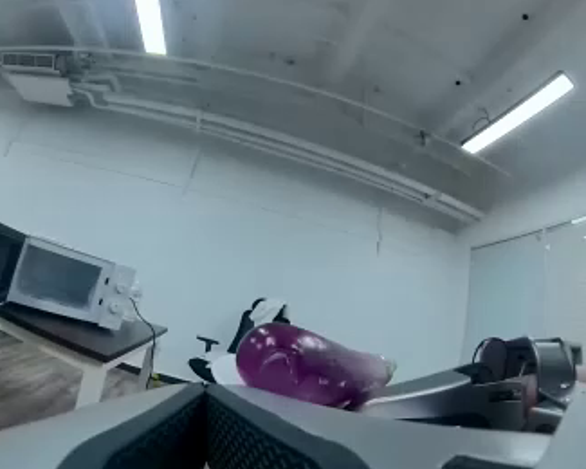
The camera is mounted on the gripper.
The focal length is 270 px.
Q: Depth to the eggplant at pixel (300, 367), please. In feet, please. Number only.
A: 0.5
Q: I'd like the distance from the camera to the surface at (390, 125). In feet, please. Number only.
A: 10.6
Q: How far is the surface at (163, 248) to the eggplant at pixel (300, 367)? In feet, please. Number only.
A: 9.5
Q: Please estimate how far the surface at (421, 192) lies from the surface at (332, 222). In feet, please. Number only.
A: 3.7
